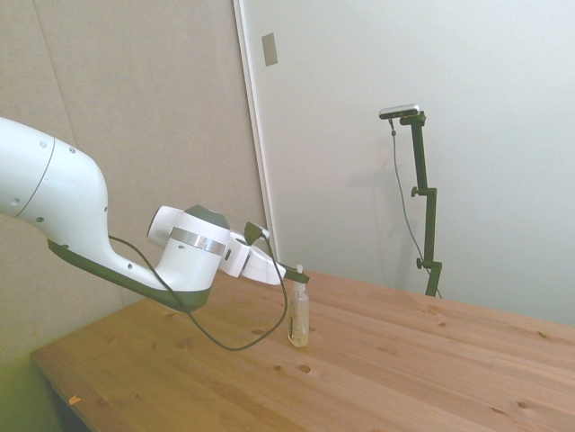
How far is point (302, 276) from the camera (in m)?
0.785
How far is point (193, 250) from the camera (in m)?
0.574
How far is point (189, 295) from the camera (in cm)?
56.8
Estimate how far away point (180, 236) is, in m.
0.581
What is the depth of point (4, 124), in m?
0.392
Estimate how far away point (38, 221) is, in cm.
43.2
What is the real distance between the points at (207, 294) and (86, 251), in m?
0.204
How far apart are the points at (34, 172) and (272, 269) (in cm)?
40.1
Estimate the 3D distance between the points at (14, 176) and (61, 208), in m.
0.059
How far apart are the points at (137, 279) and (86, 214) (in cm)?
12.5
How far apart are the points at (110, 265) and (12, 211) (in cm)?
13.4
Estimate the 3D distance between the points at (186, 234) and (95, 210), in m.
0.151
